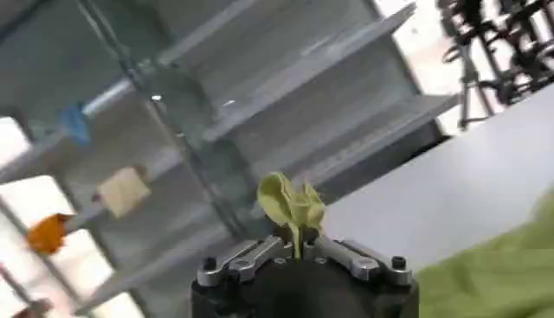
Q: Which object lies further away from the lens, point (34,193) or point (472,20)?
A: point (34,193)
Q: Distance between point (472,20) and point (343,105) please
Report lengths in centimetres.
A: 62 centimeters
Q: Is point (166,89) less than 89 centimeters from the camera? Reply YES or NO.
A: NO
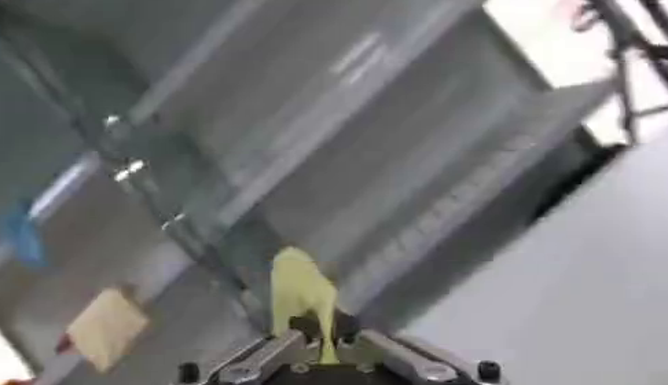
Q: Distance between point (143,305) and point (458,87) please
Report lengths in centimetres.
A: 111 centimeters
Q: Is point (52,246) less than 300 centimeters from the camera? Reply YES or NO.
A: YES
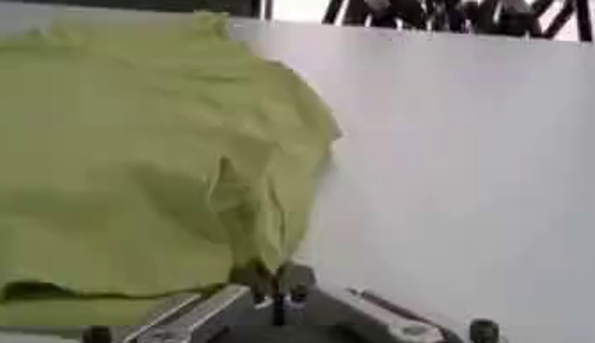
Q: Distance between point (521,306) and the shirt at pixel (38,150) please
Report lengths in centimetres.
A: 25 centimeters
Q: Is the shirt at pixel (38,150) less than 10 centimeters from the camera? Reply YES or NO.
A: NO
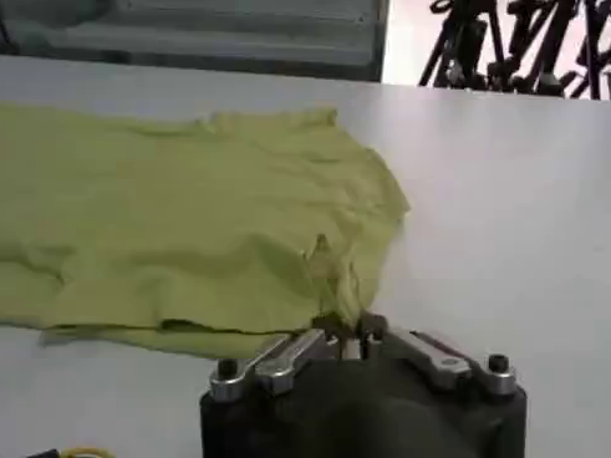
Q: Distance between point (397,138) and the shirt at pixel (162,212) please
Report lengths in centimetres.
A: 27 centimeters
Q: Is the shirt at pixel (162,212) less than 20 centimeters from the camera? Reply YES or NO.
A: NO
